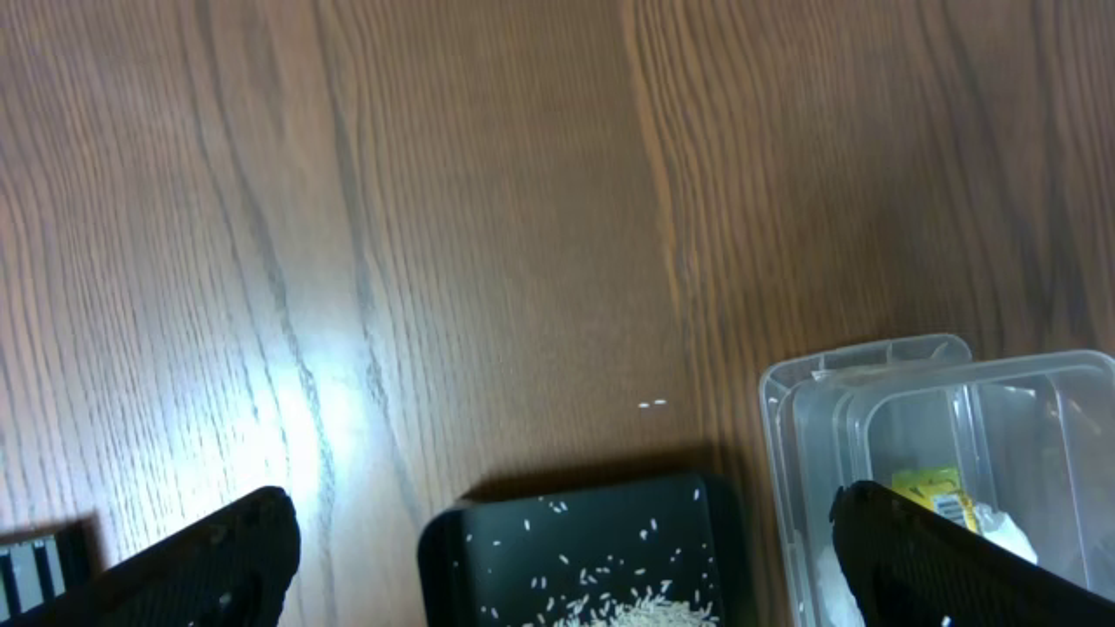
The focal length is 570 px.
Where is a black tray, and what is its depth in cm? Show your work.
Location: (575, 533)
Endpoints: (418, 548), (744, 548)
Span in the image = 744 - 418 = 326 px
Physical span ~ 20.9 cm
Distance from the camera = focal length * physical span / span in the image = 570 * 20.9 / 326 = 36.5 cm
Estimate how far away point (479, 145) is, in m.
0.36
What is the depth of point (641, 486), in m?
0.36
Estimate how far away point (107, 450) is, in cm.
35.1
